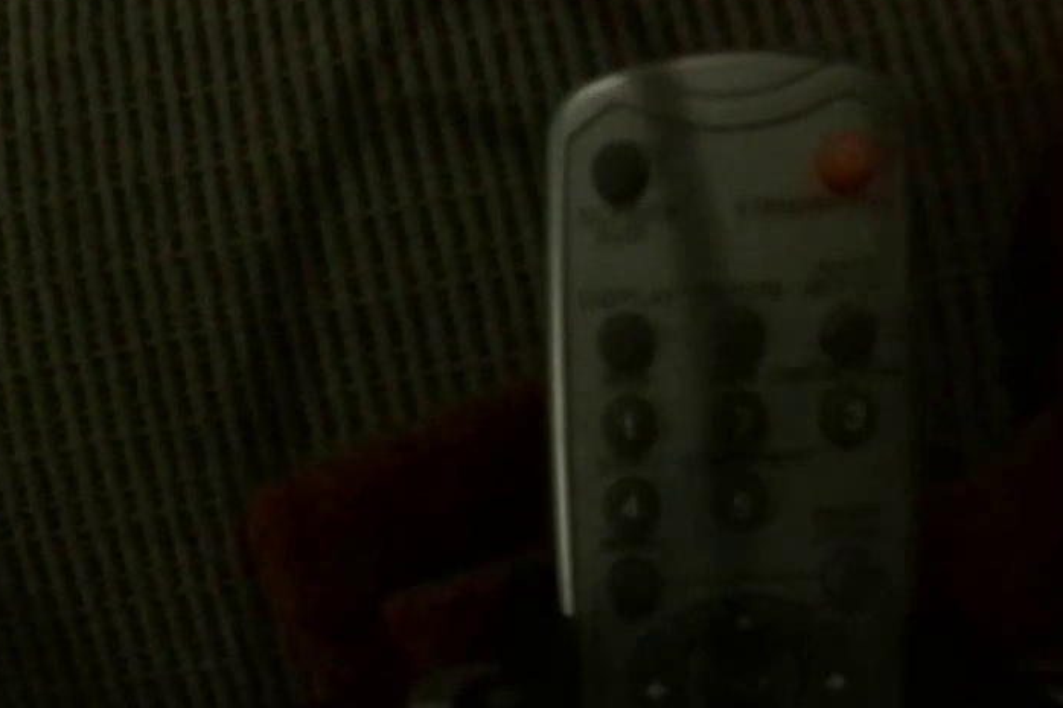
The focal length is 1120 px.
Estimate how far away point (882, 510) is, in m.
0.146
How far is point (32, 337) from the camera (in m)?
0.206
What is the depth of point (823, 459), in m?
0.145
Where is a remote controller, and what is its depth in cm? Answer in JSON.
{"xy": [728, 186], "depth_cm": 14.1}
